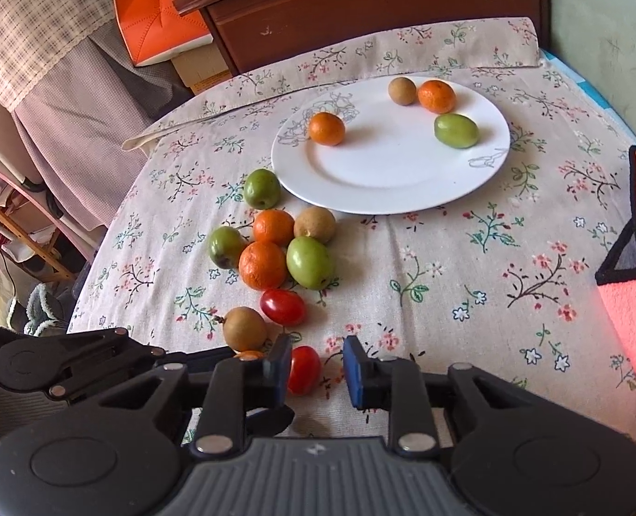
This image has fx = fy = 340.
> How far do you reckon pixel (331, 75) is from the tomato at (303, 369) (centimetres)? Just the number.
34.5
> From where this photo was taken, how far away is pixel (159, 251) (centimetres)? Just the number.
29.2
> Distance of the tomato at (303, 369) from the lens (centimetres)? Just the number.
17.3
> Compare pixel (543, 288) with pixel (454, 111): which one is closer to the camera?
pixel (543, 288)
> the camera and pixel (488, 430) more than 10 cm apart? Yes or no?
No.
